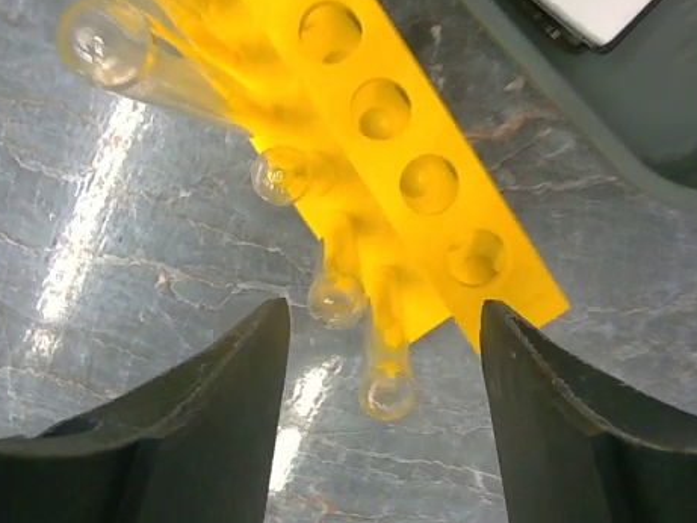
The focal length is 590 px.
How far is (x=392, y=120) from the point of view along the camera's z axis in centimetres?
20.9

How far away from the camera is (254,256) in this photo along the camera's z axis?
307 millimetres

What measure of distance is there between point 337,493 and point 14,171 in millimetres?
236

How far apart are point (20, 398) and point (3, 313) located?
0.04m

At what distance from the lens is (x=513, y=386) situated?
0.11m

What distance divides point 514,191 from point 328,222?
0.10 metres

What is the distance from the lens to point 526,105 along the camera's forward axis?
0.29 meters

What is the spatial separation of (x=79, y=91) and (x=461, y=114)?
0.19 metres

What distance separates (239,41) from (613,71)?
0.18 m

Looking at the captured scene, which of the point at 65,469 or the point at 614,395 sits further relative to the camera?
the point at 614,395

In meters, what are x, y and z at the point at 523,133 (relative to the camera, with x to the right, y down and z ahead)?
(0.090, -0.065, 0.294)

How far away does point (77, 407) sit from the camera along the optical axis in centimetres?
32.2

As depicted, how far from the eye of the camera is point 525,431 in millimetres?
103

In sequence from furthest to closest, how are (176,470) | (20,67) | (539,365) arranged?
(20,67), (539,365), (176,470)

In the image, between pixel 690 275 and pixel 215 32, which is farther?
pixel 690 275

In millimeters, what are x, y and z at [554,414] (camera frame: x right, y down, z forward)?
(30, 22, 85)

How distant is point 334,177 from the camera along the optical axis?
285mm

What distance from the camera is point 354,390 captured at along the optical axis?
31.7cm

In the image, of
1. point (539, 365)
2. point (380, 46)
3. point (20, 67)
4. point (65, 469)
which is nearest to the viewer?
point (65, 469)

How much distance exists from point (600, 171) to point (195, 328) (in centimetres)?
22.5

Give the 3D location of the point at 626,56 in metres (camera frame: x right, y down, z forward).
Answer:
(0.140, -0.103, 0.283)

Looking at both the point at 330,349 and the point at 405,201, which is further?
the point at 330,349

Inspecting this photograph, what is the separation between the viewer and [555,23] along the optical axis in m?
0.25
